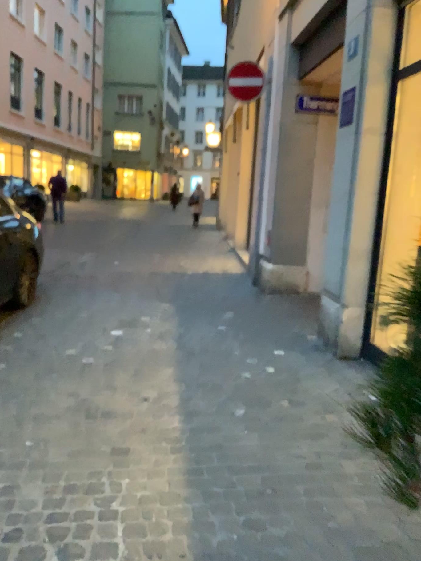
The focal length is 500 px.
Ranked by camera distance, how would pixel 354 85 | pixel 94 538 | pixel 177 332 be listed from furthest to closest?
pixel 177 332 → pixel 354 85 → pixel 94 538

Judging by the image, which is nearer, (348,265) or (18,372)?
(18,372)

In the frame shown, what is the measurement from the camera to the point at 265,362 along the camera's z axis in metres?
3.77

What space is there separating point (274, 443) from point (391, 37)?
2.99 meters

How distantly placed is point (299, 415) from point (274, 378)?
1.85ft

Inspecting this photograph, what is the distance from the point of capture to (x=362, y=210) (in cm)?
380

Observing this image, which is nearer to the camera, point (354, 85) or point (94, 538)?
point (94, 538)

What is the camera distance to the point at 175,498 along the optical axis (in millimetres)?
2101

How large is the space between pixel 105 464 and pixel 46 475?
27 cm

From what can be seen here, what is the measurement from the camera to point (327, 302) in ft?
14.4

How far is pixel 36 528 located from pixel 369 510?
132cm

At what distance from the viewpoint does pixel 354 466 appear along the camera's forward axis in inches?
93.8

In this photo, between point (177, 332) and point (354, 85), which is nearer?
point (354, 85)

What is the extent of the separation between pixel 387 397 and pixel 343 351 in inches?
124

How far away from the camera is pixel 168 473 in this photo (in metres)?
2.28

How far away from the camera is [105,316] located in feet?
15.7

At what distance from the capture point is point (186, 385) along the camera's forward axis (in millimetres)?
3297

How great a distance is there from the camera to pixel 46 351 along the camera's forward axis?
384 centimetres

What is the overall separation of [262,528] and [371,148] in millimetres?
2821

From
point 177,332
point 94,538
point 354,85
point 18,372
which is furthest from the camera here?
point 177,332

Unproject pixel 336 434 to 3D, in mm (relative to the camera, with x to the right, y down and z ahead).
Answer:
(695, 847, 2749)

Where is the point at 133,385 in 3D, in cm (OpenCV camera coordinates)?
(-51, 69, 326)

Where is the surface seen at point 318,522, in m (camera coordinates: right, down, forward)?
(0.43, 0.96, 1.99)
